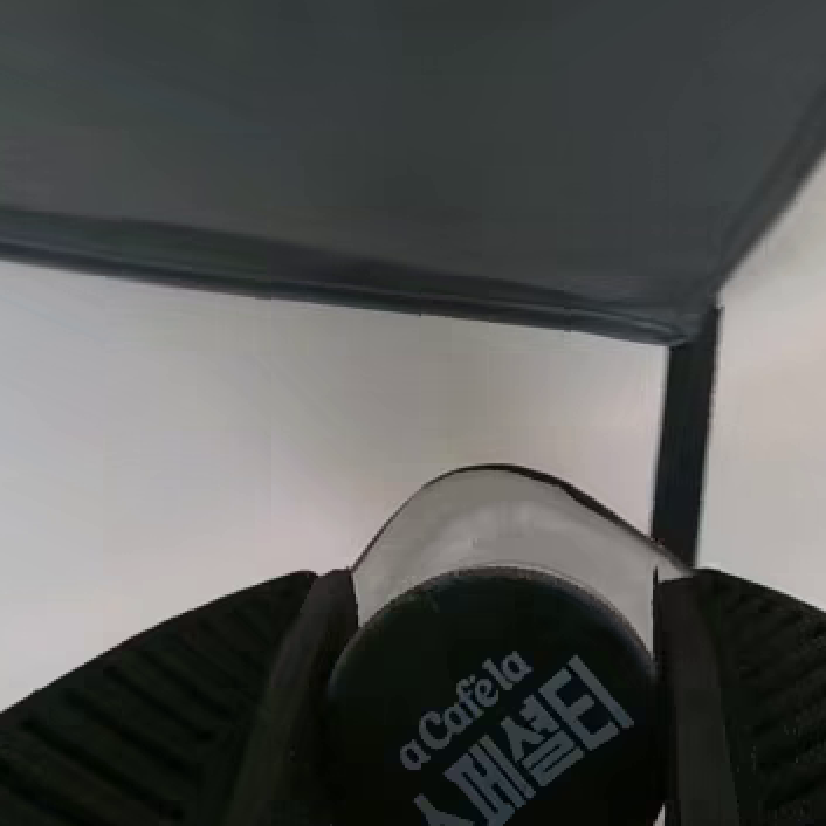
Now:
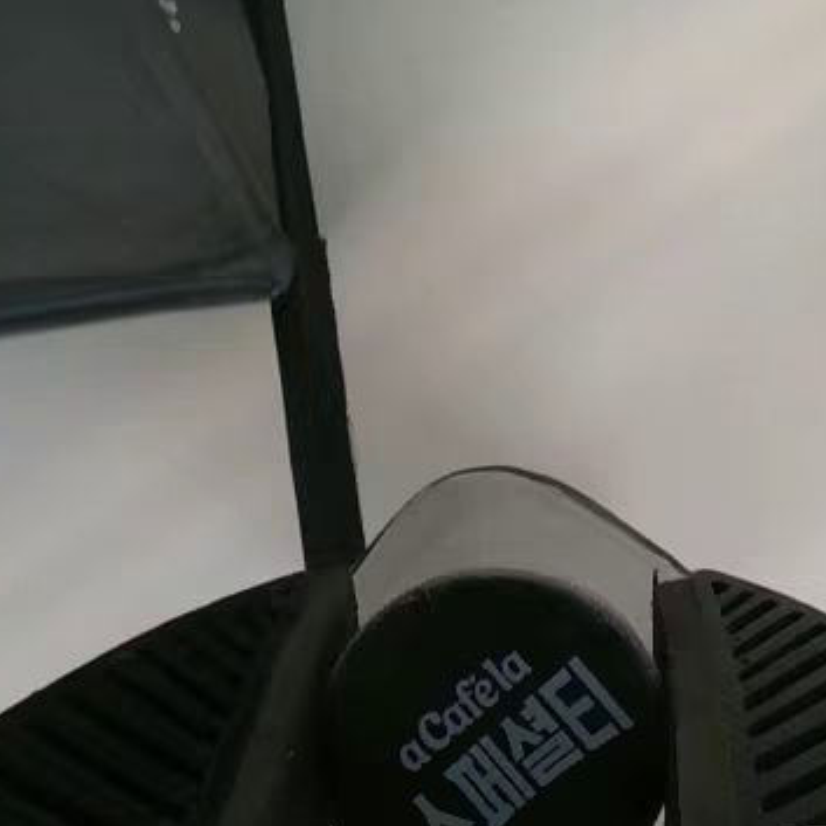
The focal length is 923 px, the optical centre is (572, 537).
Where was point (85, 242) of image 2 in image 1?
[585, 271]
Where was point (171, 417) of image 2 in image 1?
[570, 420]
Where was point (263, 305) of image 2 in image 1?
[662, 349]
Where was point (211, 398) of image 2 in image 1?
[605, 414]
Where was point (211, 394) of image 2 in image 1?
[606, 410]
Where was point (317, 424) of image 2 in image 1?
[683, 458]
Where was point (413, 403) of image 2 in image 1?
[762, 463]
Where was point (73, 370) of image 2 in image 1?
[502, 361]
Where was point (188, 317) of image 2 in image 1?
[602, 342]
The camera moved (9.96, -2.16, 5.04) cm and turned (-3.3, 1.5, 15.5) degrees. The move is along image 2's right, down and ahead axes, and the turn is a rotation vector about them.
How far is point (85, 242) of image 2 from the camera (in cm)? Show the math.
In image 1: (585, 271)
Lens distortion: small
With the camera's turn undone = (585, 271) rotated by (3.3, -1.5, -15.5) degrees = (481, 222)
Shift in x = 481 - 85 = 396 px
Pixels from centre = 481 - 572 = -91 px
Depth = (focal length * move right - pixels from centre * move ahead) / shift = (923 * 9.96 - (-91) * 5.04) / 396 = (9193.08 - (-458.64)) / 396 = 9651.72 / 396 = 24.4 cm
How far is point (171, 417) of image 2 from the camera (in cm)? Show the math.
In image 1: (570, 420)
Lens distortion: small
With the camera's turn undone = (570, 420) rotated by (3.3, -1.5, -15.5) degrees = (507, 374)
Shift in x = 507 - 171 = 336 px
Pixels from centre = 507 - 572 = -65 px
Depth = (focal length * move right - pixels from centre * move ahead) / shift = (923 * 9.96 - (-65) * 5.04) / 336 = (9193.08 - (-327.6)) / 336 = 9520.68 / 336 = 28.3 cm
